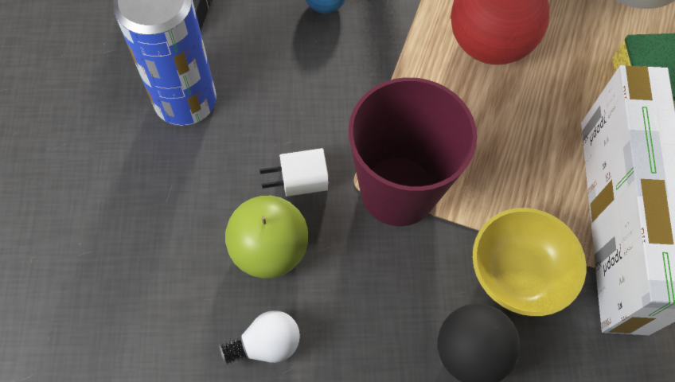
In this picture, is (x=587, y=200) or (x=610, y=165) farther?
(x=587, y=200)

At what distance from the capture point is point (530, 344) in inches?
20.83

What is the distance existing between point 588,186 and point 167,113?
34.5cm

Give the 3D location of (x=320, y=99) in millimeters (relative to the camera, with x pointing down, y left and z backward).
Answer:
(-79, 15, -611)

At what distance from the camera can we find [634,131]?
0.501 metres

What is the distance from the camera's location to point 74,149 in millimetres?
586

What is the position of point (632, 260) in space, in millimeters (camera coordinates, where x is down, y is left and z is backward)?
(47, -200, -484)

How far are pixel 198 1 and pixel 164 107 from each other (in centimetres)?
10.9

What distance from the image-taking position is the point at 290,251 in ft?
1.665

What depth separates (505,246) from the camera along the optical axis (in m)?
0.554

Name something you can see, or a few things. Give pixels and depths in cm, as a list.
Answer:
- charger [301,173]: 55.3 cm
- bulb [264,340]: 49.2 cm

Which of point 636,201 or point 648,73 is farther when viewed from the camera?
point 648,73

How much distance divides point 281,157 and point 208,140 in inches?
2.87

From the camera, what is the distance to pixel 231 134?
0.595 metres

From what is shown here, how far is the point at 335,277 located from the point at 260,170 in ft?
0.337

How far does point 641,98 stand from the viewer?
513mm

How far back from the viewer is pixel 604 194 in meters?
0.541

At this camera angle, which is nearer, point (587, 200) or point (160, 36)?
point (160, 36)
